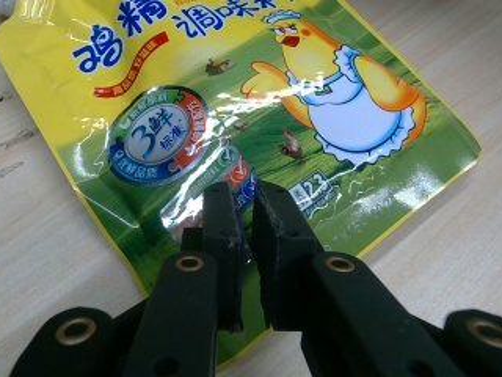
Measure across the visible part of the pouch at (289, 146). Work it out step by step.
Real size ~ 16.7 cm
Edges: (49, 146), (479, 146)
Size in the image = 479 - 49 = 430 px
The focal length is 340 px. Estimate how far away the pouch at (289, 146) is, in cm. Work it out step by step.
Distance from the camera = focal length * real size / size in the image = 340 * 16.7 / 430 = 13.2 cm
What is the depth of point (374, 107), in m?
0.132
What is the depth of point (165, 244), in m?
0.099
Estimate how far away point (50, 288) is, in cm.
11.9
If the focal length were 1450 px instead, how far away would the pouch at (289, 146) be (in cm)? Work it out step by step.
Distance from the camera = focal length * real size / size in the image = 1450 * 16.7 / 430 = 56.3 cm
